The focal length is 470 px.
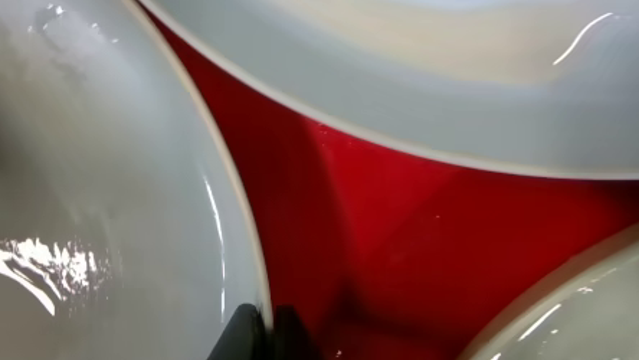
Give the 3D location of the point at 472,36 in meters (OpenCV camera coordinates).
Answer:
(0.028, -0.027, 0.089)

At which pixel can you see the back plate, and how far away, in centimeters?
(459,26), 8.9 centimeters

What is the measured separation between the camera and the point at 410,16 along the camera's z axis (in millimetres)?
89

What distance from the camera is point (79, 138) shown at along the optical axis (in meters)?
0.101

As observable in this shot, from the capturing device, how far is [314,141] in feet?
0.320

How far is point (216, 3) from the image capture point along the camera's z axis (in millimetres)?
90

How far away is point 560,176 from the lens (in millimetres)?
92

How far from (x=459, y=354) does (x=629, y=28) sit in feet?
0.234

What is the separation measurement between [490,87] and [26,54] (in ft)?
0.321

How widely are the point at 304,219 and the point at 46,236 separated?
0.211ft

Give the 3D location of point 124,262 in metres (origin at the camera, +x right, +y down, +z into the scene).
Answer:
(-0.047, 0.020, 0.108)

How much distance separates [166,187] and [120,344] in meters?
0.045

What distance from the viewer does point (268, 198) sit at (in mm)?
101

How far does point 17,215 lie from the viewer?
0.108m

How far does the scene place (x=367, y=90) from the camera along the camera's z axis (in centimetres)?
9.3
